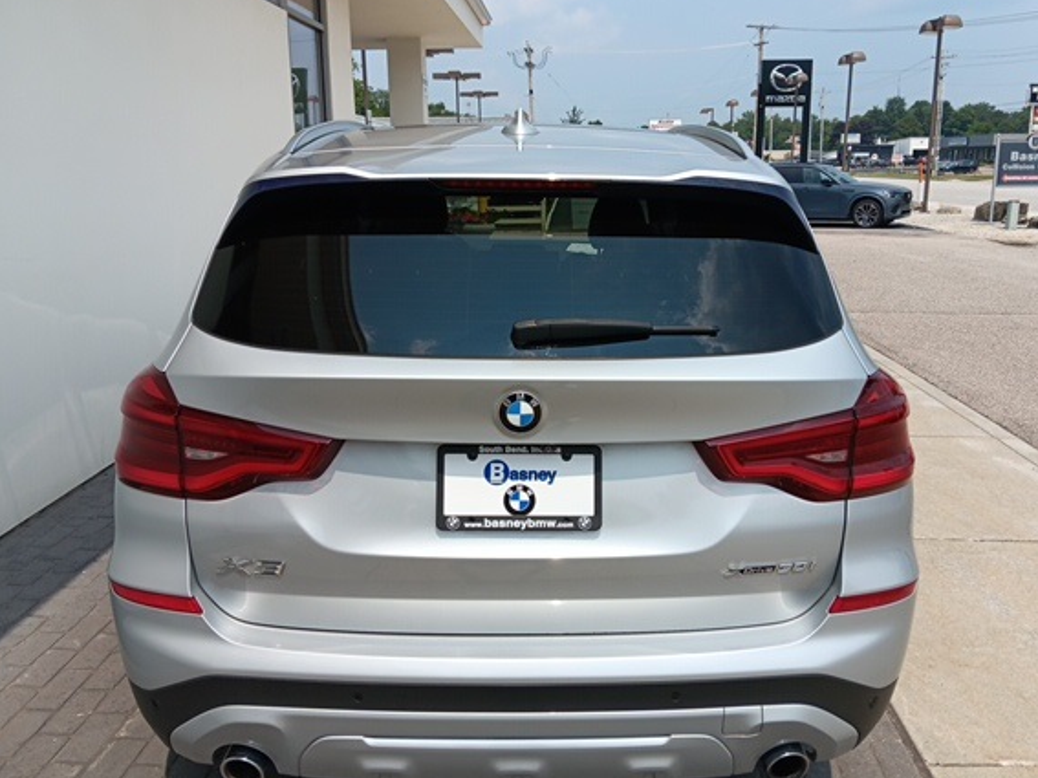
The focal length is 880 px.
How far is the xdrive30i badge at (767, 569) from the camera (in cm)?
169.5
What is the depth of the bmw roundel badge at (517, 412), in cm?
161.8
